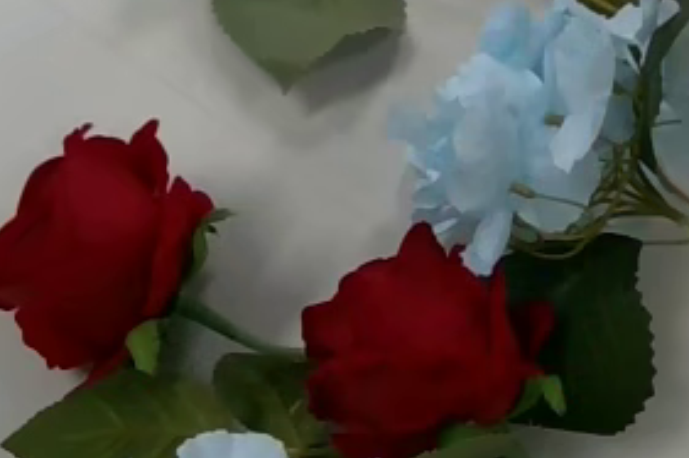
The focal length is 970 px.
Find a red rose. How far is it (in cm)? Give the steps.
Location: (96, 241)
Edges: (22, 333), (165, 159)
Size in the image = sqrt((165 - 22)^2 + (333 - 159)^2) = 225 px
Real size: about 7.3 cm
Depth = focal length * real size / size in the image = 970 * 7.3 / 225 = 31.5 cm
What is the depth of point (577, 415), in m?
0.313
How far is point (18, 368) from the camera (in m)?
0.343
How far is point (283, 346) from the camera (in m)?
0.358
